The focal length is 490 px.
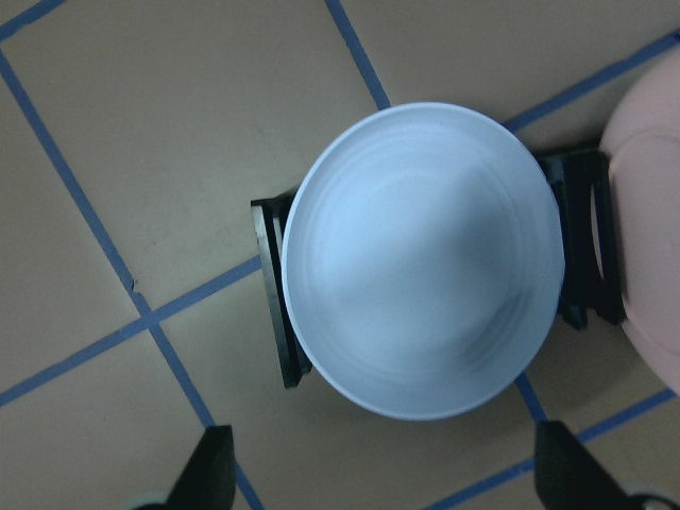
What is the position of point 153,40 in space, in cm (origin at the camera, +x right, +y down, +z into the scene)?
(-13.6, -15.5, 35.4)

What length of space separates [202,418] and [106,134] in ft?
0.754

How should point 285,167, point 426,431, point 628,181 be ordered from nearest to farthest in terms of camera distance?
point 628,181 < point 285,167 < point 426,431

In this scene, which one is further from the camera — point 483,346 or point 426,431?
point 426,431

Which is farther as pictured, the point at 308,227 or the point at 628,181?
the point at 308,227

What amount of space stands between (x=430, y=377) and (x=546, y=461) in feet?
0.681

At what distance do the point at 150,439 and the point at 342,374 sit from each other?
18.2 cm

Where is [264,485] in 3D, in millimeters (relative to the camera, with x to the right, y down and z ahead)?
(-64, 186, 401)

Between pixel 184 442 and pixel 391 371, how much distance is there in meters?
0.184

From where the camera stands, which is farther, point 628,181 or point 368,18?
point 368,18

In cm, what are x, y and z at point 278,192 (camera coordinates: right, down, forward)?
(-4.7, -4.8, 36.6)

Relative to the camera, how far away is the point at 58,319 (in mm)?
384

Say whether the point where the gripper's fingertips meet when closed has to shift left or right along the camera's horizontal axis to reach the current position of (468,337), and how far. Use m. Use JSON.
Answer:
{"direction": "right", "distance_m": 0.078}

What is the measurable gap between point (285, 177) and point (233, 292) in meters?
0.096

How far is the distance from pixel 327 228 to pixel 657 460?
0.322 meters

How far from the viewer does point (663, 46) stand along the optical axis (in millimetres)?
345

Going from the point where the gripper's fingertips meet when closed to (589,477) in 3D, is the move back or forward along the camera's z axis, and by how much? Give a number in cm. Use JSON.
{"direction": "back", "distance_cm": 4.6}

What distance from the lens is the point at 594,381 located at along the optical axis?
1.258 feet

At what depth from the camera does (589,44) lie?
13.64 inches

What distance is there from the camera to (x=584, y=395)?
15.16 inches

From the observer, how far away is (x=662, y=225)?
274 millimetres

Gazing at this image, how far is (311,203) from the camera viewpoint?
329 mm

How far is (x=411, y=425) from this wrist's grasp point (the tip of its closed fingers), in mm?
247

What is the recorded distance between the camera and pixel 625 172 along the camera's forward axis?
28.9 centimetres

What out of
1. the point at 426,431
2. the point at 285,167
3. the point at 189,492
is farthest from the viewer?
the point at 426,431

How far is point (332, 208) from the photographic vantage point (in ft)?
1.117

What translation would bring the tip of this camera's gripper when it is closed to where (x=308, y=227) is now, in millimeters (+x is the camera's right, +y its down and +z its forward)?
(-36, -77, 175)
